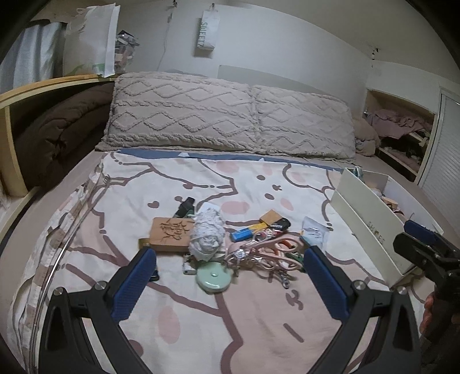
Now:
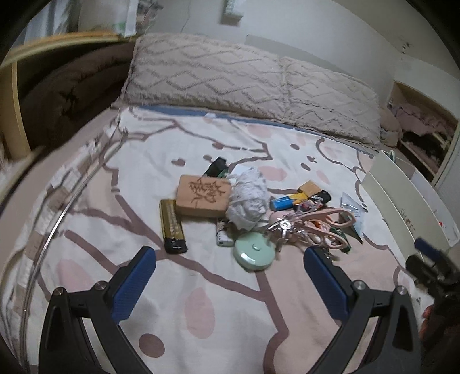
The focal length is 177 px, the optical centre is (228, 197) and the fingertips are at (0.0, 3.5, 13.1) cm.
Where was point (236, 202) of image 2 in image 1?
[193, 239]
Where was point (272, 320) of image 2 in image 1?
[228, 332]
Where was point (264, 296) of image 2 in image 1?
[222, 313]
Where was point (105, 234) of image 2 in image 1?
[97, 267]
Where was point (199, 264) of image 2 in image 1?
[169, 289]
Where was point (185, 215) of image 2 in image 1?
[157, 251]
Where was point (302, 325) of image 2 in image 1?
[258, 337]
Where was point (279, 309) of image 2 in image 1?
[234, 323]
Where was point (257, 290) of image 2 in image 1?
[215, 308]
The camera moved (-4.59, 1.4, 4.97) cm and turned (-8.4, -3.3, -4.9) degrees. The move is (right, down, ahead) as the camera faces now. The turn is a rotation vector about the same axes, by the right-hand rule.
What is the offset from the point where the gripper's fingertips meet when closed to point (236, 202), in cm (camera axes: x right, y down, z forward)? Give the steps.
Match in image 1: (193, 239)
Lens distortion: small
Without the rotation = (193, 239) rotated by (8.4, 3.3, 4.9) degrees = (202, 209)
Disparity in x = 202 - 236 = -34 px
Pixels from centre = 202 - 228 = -26 px
Depth = (focal length * move right - pixels from centre * move ahead) / disparity = (177 * (-4.59) - (-26) * 4.97) / (-34) = (-812.43 - (-129.22)) / (-34) = -683.21 / (-34) = 20.1 cm
Right of the camera = (x - centre x) * depth / focal length = (236 - 228) * 20.1 / 177 = 0.9 cm
Down from the camera = (y - centre y) * depth / focal length = (202 - 197) * 20.1 / 177 = 0.6 cm
From the fingertips = (right, down, depth) - fingertips = (0.9, 0.6, 20.1) - (0.0, 3.5, 13.1) = (0.9, -2.9, 7.0) cm
Between the fingers? no
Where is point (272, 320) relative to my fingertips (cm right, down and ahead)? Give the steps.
Match in image 1: (228, 332)
Lens distortion: too large to triangulate
Estimated depth ~ 14.0 cm
Right of the camera ~ 4.4 cm
Down from the camera ~ 12.2 cm
From the fingertips = (right, down, depth) - fingertips = (4.4, 12.2, 14.0) - (0.0, 3.5, 13.1) = (4.4, 8.7, 0.9) cm
Between the fingers? no
